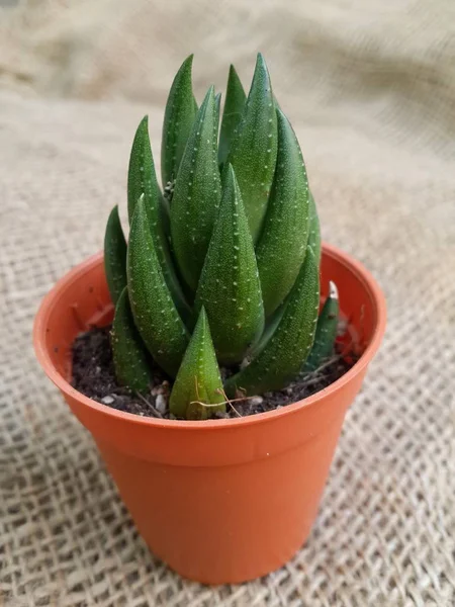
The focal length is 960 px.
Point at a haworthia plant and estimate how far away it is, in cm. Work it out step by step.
Pixel: (216, 252)
Opposite edges: (210, 416), (232, 67)
Size in pixels = sqrt((232 - 210)^2 + (416 - 67)^2) = 350 px
Real size ≈ 6.3 cm
Depth = focal length * real size / size in pixels = 960 * 6.3 / 350 = 17.3 cm
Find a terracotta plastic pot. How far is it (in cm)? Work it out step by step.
Pixel: (215, 460)
Opposite edges: (36, 354), (319, 494)
Size in pixels = sqrt((319 - 36)^2 + (494 - 354)^2) = 316 px
Real size ≈ 6.1 cm
Depth = focal length * real size / size in pixels = 960 * 6.1 / 316 = 18.5 cm
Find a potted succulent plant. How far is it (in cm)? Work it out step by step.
Pixel: (216, 338)
Opposite edges: (216, 581), (233, 67)
Size in pixels = sqrt((233 - 216)^2 + (581 - 67)^2) = 514 px
Real size ≈ 9.5 cm
Depth = focal length * real size / size in pixels = 960 * 9.5 / 514 = 17.7 cm
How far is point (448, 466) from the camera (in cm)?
22.9
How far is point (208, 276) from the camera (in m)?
0.169
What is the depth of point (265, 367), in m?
0.180
